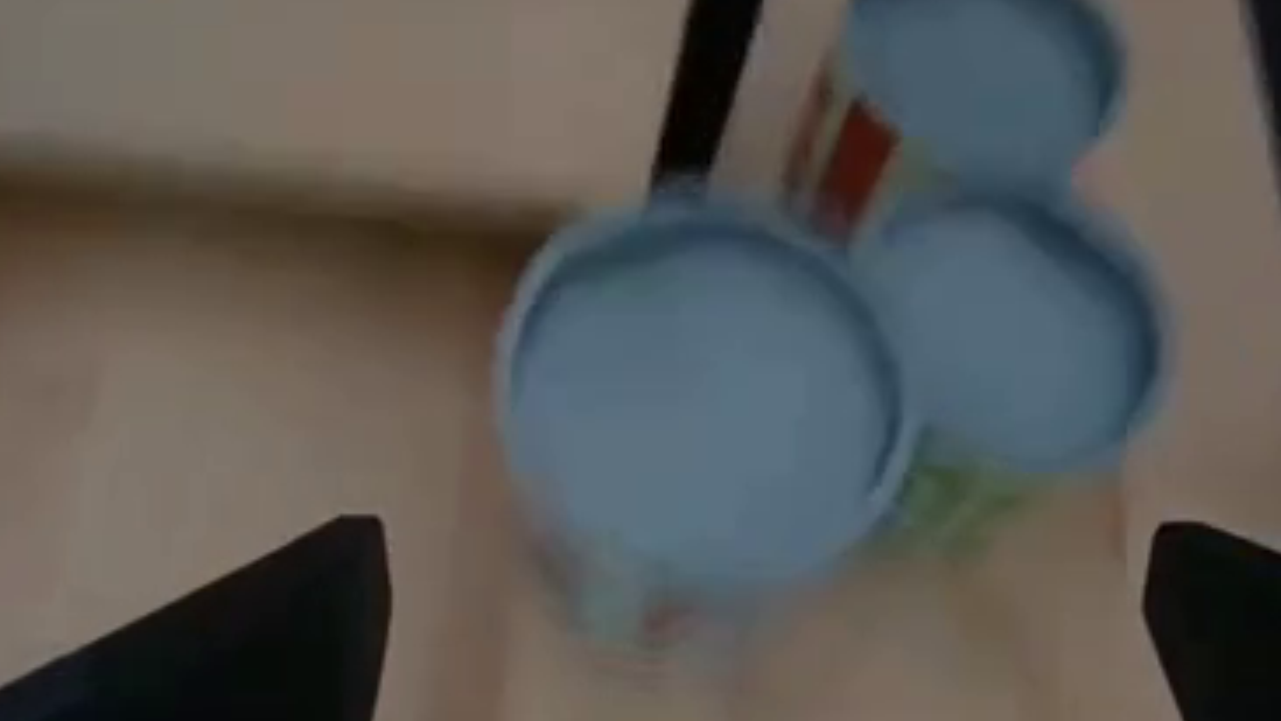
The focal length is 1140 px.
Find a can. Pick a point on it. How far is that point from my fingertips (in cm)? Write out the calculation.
Where the fingertips would meet: pixel (792, 584), depth ≈ 11.0 cm
Can: pixel (971, 71), depth ≈ 25.0 cm
Forward = object depth − fingertip depth = 25.0 − 11.0 = 14.0 cm
Right of the fingertips ≈ 5.3 cm
Down from the fingertips ≈ -8.8 cm
Total distance = √(forward² + right² + down²) = √(14.0² + 5.3² + (-8.8)²) = 17.4 cm
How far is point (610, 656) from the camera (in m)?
0.24
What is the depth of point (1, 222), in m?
0.26
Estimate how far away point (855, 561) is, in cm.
25.5
